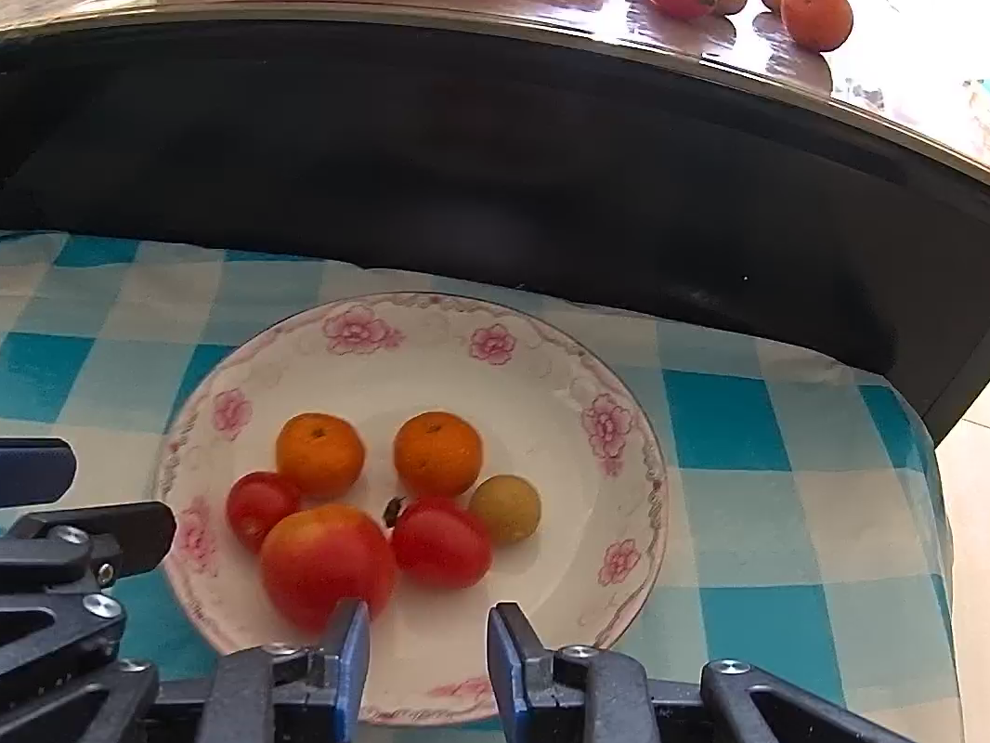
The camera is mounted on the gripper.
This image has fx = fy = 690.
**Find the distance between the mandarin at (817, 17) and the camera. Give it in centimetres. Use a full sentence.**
The z-distance from the camera to the mandarin at (817, 17) is 23.0 centimetres.

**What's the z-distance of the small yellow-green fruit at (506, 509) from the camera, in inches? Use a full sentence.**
The distance between the lens and the small yellow-green fruit at (506, 509) is 9.3 inches.

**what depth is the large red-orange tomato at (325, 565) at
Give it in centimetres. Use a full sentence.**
In camera coordinates, the large red-orange tomato at (325, 565) has a depth of 20.5 centimetres.

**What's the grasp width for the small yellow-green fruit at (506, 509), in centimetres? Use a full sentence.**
The real width of the small yellow-green fruit at (506, 509) is roughly 2.3 centimetres.

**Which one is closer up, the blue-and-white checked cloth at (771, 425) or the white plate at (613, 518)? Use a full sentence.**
Between the blue-and-white checked cloth at (771, 425) and the white plate at (613, 518), the one more in the foreground is the white plate.

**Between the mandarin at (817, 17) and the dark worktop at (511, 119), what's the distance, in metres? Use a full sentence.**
A straight line from the mandarin at (817, 17) to the dark worktop at (511, 119) would be 0.160 metres long.

